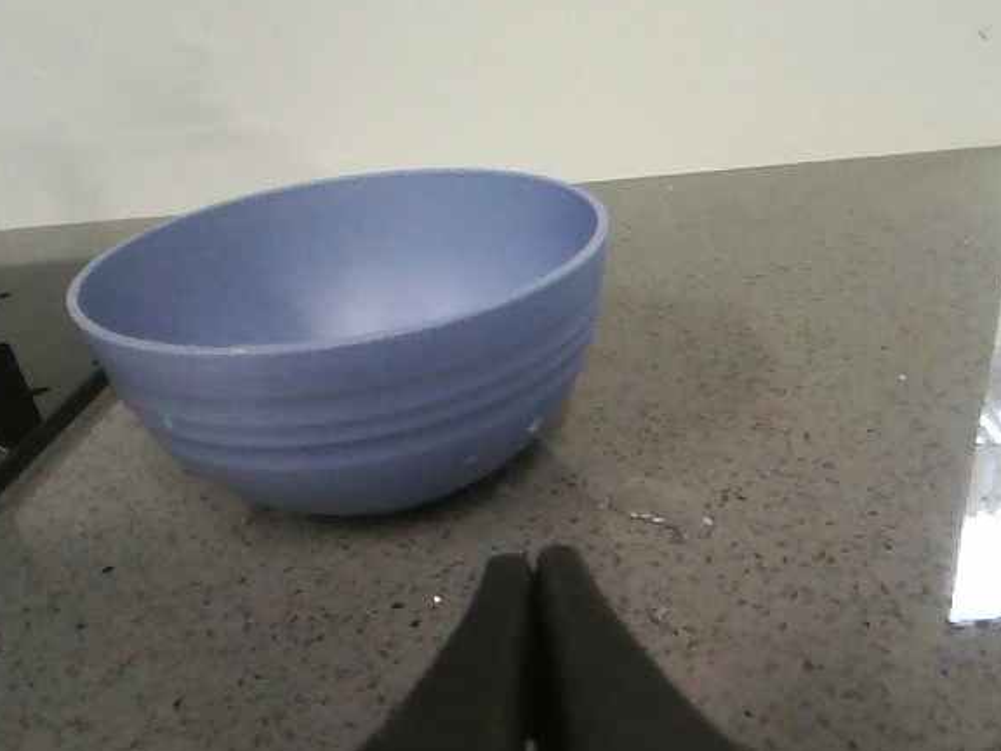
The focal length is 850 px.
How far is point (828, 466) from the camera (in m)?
0.253
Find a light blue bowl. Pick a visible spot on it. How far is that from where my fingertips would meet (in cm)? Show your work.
Where the fingertips would meet: at (545, 612), depth ~ 11.7 cm
Light blue bowl: at (353, 343), depth ~ 18.9 cm
Forward = object depth - fingertip depth = 18.9 - 11.7 = 7.2 cm
Right of the fingertips ~ -4.2 cm
Down from the fingertips ~ -4.0 cm
Total distance = sqrt(forward**2 + right**2 + down**2) = sqrt(7.2**2 + (-4.2)**2 + (-4.0)**2) = 9.2 cm
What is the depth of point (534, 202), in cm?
28.5
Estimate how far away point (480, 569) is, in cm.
22.6
